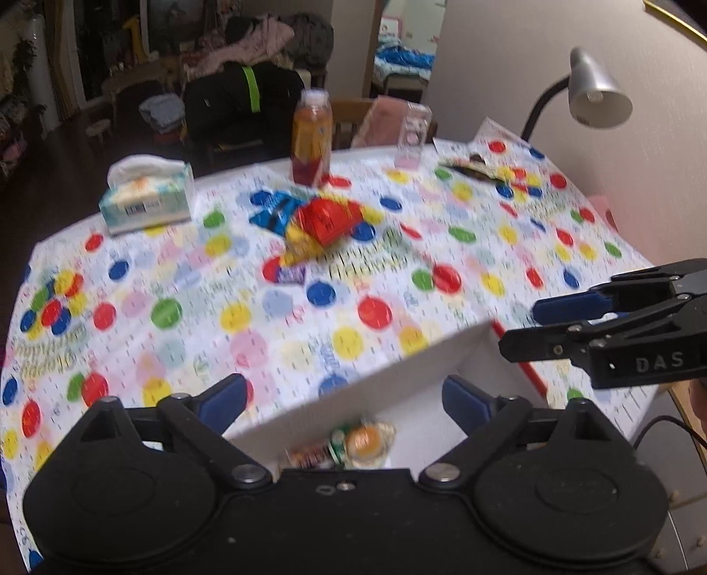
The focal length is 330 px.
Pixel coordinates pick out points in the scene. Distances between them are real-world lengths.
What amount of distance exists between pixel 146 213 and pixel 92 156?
259.1 centimetres

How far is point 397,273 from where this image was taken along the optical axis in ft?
1.537

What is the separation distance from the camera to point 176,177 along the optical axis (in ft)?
1.474

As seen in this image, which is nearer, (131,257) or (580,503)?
(580,503)

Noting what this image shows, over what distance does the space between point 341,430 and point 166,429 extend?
9.44 inches

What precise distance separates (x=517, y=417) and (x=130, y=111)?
354.5cm

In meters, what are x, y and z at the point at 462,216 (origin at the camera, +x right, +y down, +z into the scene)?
(0.216, -0.159, 0.577)

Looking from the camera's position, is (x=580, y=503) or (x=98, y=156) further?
(x=98, y=156)

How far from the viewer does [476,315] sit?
0.434 meters

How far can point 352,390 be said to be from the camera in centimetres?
25.5

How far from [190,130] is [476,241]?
5.538 feet

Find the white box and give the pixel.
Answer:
[353,381]

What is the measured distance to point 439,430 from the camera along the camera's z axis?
332 millimetres

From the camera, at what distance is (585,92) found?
0.374m

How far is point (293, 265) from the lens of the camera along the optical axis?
455mm

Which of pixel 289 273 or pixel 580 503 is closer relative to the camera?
pixel 580 503

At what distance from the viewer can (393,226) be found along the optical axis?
1.651 ft

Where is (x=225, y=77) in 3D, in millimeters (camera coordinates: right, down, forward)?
(-684, -1247, 1440)
